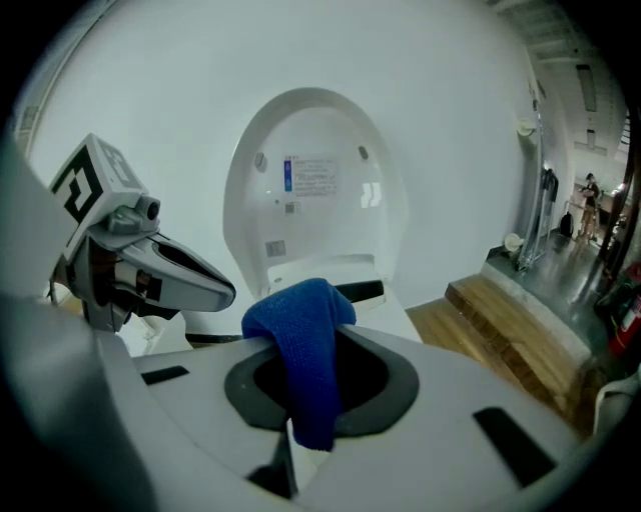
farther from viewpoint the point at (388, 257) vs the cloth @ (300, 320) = The point at (388, 257).
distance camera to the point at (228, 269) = 550 mm.
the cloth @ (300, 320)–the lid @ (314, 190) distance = 357 mm.
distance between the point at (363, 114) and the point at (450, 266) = 871 mm.
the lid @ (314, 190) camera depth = 375 mm.
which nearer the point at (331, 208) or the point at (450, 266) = The point at (331, 208).
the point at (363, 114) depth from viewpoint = 299 mm.
